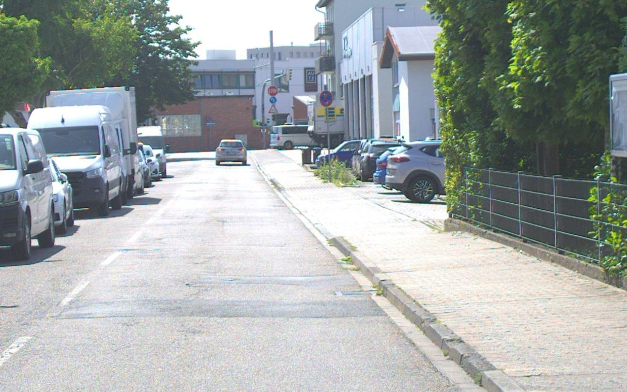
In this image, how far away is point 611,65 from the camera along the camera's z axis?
738 inches

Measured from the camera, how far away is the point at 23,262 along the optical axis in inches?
988

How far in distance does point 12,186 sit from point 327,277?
568cm

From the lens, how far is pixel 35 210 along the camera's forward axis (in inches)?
989

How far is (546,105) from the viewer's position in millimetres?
22390

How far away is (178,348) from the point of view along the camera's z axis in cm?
1398

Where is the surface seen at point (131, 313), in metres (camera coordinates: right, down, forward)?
(-1.74, 1.10, 16.81)

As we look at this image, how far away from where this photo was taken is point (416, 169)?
4655 cm

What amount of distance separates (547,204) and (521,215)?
5.93 feet

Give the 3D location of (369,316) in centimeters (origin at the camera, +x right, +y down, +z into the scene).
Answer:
(52, 112, 1657)

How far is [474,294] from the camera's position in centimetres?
1754

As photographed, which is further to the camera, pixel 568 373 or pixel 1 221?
pixel 1 221

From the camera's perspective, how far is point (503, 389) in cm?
1141

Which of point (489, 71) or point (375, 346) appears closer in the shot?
point (375, 346)

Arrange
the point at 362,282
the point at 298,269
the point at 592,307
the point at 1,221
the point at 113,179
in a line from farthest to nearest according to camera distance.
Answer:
the point at 113,179
the point at 1,221
the point at 298,269
the point at 362,282
the point at 592,307

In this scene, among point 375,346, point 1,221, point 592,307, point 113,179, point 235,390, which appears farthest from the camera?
point 113,179

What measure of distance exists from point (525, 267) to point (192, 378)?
30.2 ft

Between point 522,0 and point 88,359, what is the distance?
12426 millimetres

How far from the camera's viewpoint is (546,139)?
76.7ft

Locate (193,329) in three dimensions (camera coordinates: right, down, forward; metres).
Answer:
(-1.05, 1.16, 15.52)

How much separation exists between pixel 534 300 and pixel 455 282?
2657 mm

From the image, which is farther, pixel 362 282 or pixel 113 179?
pixel 113 179

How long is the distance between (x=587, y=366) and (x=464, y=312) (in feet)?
12.6
